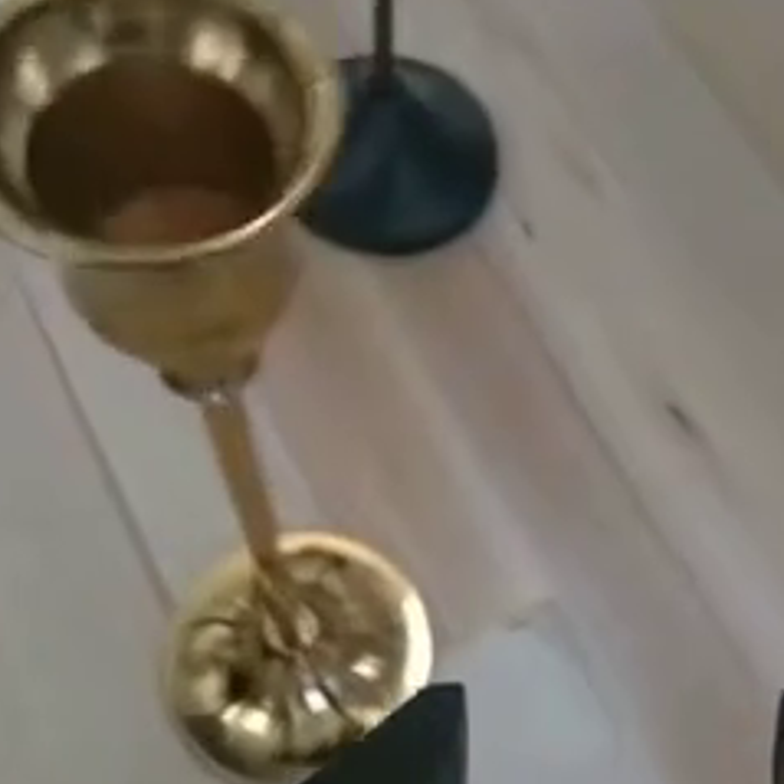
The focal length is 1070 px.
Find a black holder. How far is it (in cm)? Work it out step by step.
Position in the image: (401, 201)
Endpoints: (350, 96), (492, 136)
Apparent size = sqrt((492 - 350)^2 + (136 - 96)^2) = 148 px
Actual size: about 4.3 cm
Distance = focal length * actual size / apparent size = 1070 * 4.3 / 148 = 31.1 cm
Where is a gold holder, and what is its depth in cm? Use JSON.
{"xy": [139, 96], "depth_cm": 9.7}
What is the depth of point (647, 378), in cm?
30.8
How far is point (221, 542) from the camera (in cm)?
27.8
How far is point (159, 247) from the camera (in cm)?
9.7
